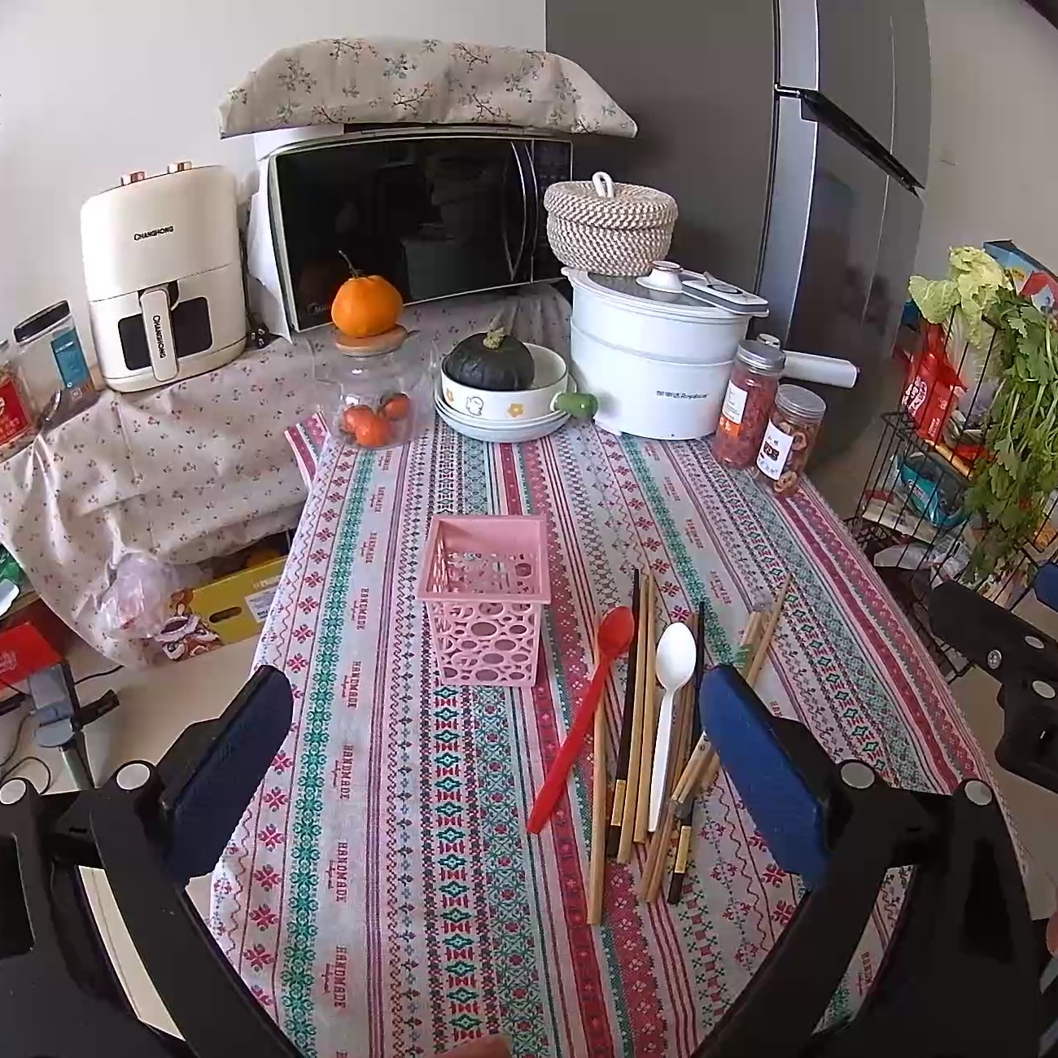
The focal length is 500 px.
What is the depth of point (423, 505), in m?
0.499
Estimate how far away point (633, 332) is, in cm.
49.6
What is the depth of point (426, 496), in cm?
51.2
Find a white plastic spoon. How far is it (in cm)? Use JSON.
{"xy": [677, 652], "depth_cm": 34.8}
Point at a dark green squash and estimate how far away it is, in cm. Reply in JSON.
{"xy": [483, 361], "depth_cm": 53.6}
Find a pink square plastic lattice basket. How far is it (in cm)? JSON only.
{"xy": [474, 633], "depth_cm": 31.0}
